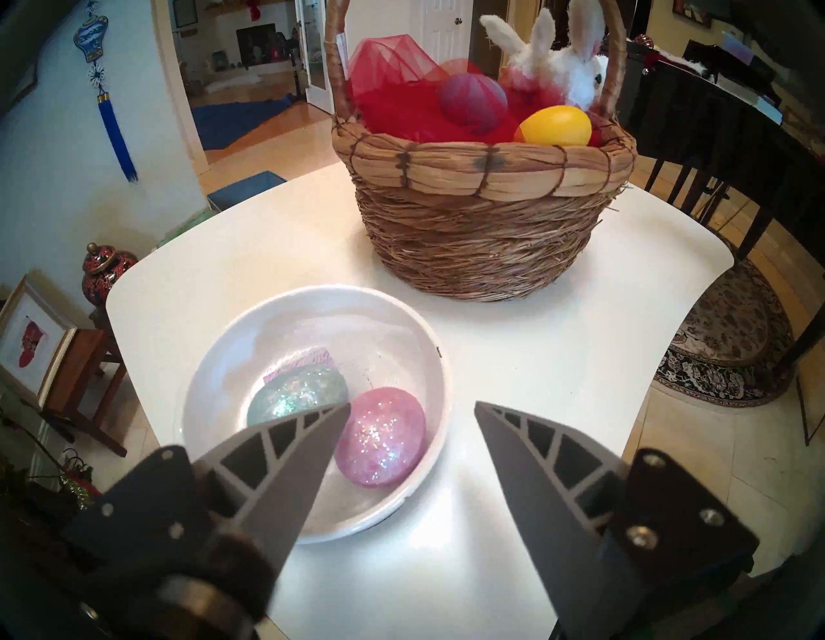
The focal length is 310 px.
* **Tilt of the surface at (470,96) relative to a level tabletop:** 65°
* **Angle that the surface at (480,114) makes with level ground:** 75°
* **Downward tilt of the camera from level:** 49°
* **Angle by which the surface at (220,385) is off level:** 77°
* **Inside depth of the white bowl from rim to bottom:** 3.8 cm
